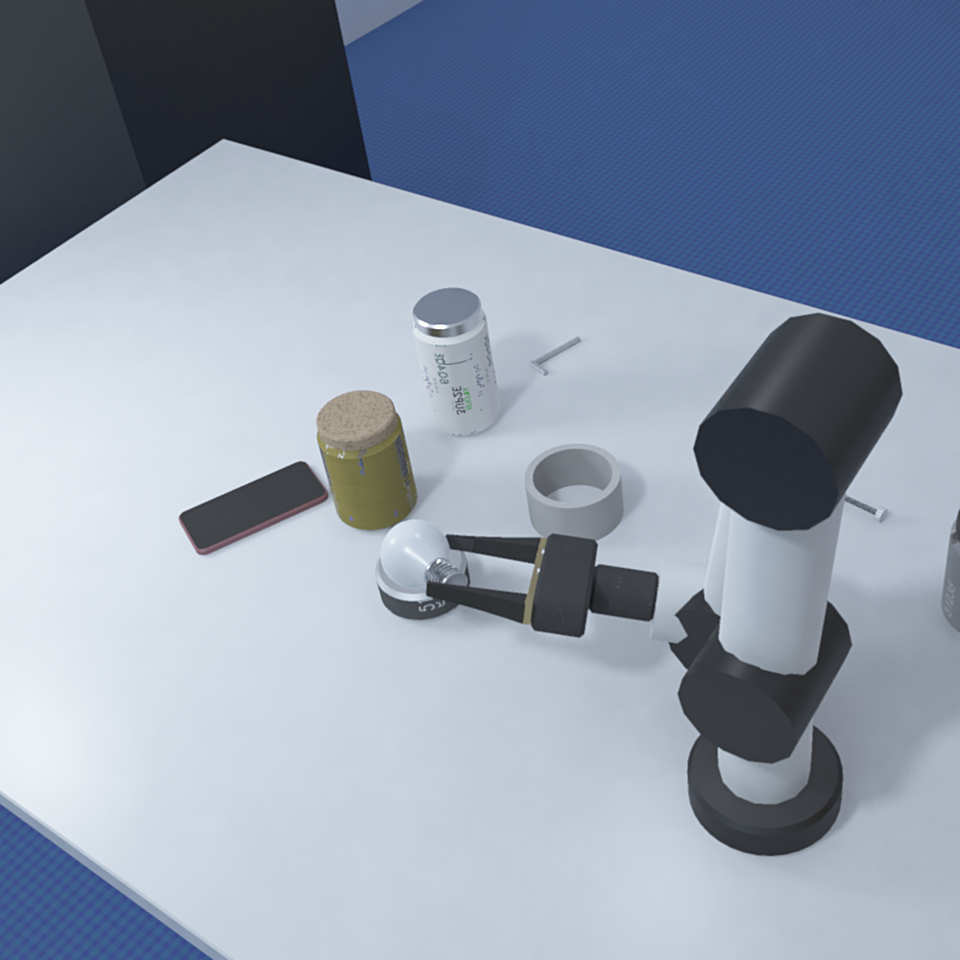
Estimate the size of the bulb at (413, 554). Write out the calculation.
Actual size ≈ 5.7 cm
Edge pixels: (380, 556), (449, 552)
Apparent size = √((449 - 380)² + (556 - 552)²) = 69 px
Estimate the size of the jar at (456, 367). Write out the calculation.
Actual size ≈ 15.4 cm
Edge pixels: (444, 288), (467, 435)
Apparent size = √((467 - 444)² + (435 - 288)²) = 149 px
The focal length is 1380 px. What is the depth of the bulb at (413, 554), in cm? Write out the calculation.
Distance from the camera = focal length · actual size / apparent size = 1380 · 5.7 / 69 = 114.0 cm
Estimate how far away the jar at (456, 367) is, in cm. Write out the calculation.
Distance from the camera = focal length · actual size / apparent size = 1380 · 15.4 / 149 = 142.6 cm
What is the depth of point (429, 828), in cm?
109.6
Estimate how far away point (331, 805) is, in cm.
112.5
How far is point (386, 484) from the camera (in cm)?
132.1
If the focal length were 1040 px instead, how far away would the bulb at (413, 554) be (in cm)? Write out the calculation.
Distance from the camera = focal length · actual size / apparent size = 1040 · 5.7 / 69 = 85.9 cm
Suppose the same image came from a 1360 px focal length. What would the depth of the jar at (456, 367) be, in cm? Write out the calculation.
Distance from the camera = focal length · actual size / apparent size = 1360 · 15.4 / 149 = 140.6 cm
